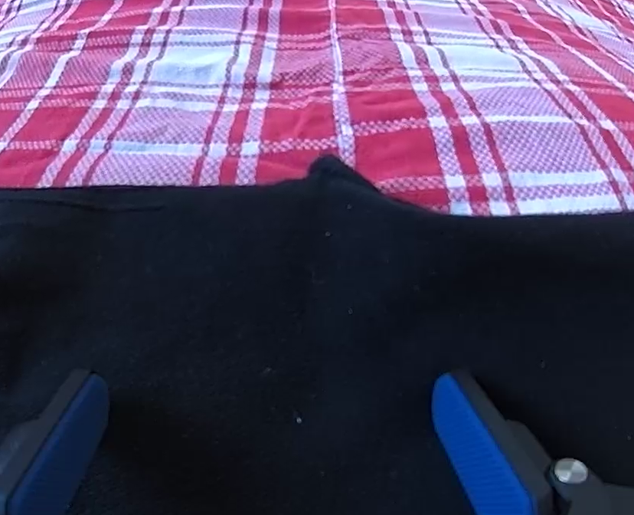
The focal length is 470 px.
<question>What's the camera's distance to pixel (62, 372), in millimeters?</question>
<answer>112 millimeters</answer>
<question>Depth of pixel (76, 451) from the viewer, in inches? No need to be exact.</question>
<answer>3 inches</answer>
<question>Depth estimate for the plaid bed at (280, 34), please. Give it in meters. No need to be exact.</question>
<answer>0.27 meters</answer>
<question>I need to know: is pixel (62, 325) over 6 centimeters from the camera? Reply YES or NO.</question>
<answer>YES</answer>
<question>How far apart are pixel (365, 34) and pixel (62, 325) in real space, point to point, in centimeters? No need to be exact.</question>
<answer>24 centimeters</answer>
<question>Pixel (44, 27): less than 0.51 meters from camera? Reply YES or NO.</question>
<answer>YES</answer>
